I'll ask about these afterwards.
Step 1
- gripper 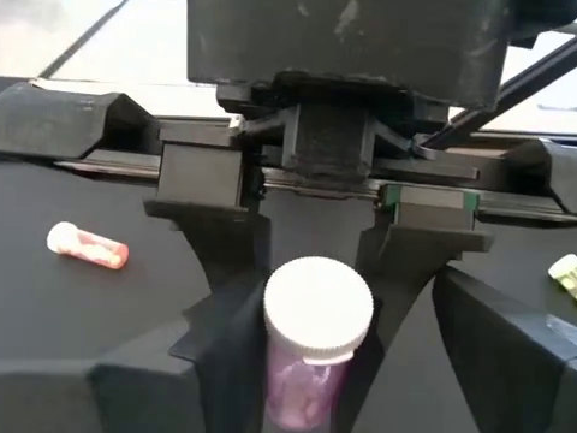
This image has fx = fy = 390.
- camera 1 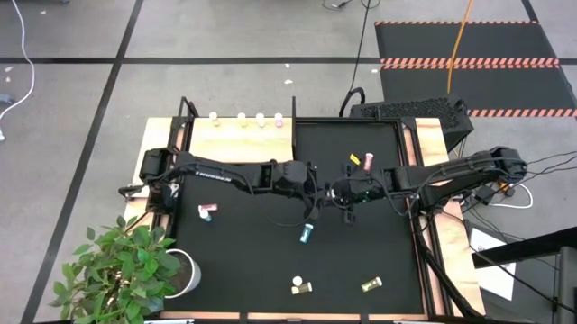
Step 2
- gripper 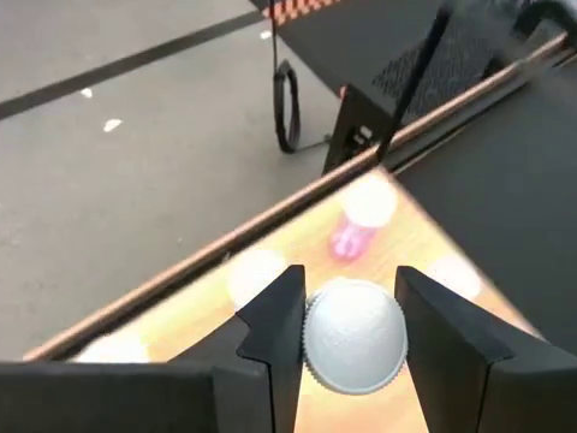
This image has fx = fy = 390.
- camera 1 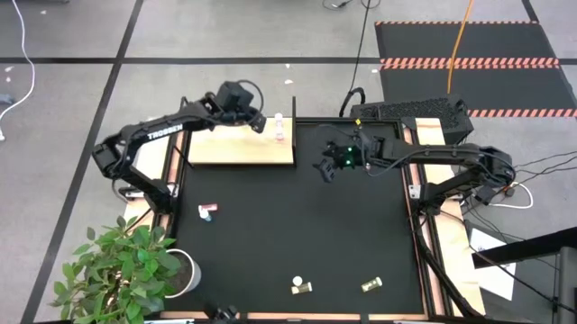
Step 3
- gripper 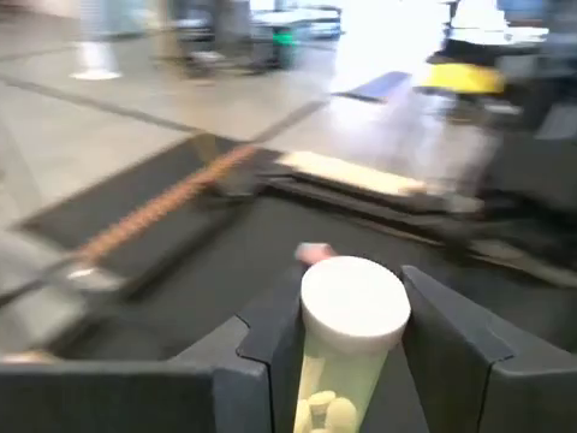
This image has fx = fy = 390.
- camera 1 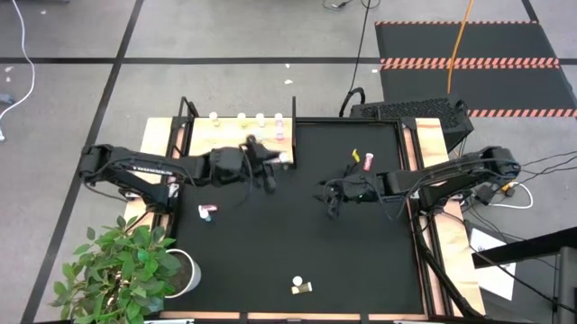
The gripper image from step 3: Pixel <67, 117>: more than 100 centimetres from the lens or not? yep
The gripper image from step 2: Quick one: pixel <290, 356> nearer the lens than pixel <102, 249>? yep
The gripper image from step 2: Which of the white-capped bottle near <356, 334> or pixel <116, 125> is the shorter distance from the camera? the white-capped bottle near <356, 334>
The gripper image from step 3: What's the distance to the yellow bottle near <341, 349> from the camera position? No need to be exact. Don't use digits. nine centimetres
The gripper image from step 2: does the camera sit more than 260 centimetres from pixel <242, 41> nope
